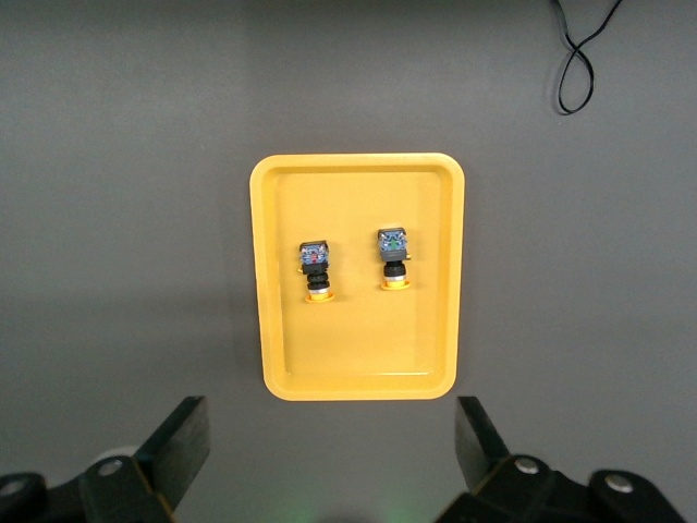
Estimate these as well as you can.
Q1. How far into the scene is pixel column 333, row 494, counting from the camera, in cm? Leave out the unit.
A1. 65.8

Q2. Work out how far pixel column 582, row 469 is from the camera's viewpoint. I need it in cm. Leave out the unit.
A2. 64.1

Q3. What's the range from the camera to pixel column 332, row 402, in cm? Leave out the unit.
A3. 62.0

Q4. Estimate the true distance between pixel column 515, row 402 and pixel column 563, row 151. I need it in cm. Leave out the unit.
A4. 35.7

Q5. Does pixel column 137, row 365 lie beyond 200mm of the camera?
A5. yes

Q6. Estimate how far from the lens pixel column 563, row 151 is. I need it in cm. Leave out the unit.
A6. 53.3

